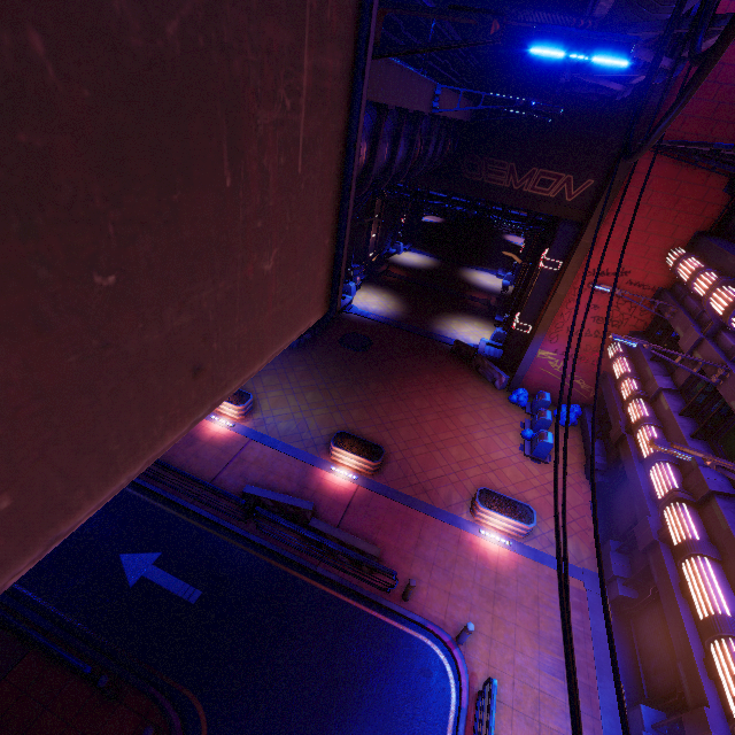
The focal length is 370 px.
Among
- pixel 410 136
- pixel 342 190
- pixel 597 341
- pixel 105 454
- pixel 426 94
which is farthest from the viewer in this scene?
pixel 597 341

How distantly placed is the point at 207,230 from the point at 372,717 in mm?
12275

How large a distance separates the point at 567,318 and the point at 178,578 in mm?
19508

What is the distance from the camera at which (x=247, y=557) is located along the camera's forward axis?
39.2ft

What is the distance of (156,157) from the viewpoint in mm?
1164

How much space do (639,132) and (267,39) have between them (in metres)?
18.2

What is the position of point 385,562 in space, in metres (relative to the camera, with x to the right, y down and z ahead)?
(0.60, 6.53, 12.34)

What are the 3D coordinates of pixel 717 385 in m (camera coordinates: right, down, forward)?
(10.46, 0.53, 10.99)

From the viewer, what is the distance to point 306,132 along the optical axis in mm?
1882

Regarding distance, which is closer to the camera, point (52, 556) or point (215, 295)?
point (215, 295)

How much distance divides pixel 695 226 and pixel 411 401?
1402cm

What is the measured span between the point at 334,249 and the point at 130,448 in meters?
1.87

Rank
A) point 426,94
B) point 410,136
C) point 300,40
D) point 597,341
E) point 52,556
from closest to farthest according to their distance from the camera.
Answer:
1. point 300,40
2. point 426,94
3. point 410,136
4. point 52,556
5. point 597,341

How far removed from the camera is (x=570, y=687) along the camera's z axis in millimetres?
1990

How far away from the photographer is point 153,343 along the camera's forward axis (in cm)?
140

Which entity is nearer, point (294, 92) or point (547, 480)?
point (294, 92)

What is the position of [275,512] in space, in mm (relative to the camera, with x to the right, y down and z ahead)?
(-3215, 5053, 12781)

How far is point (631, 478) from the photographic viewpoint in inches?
537

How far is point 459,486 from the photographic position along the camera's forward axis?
15.4 meters

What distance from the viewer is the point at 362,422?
1755 cm

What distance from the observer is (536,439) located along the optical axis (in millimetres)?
17266

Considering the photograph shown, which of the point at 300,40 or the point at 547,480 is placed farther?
the point at 547,480

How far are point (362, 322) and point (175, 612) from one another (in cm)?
1884
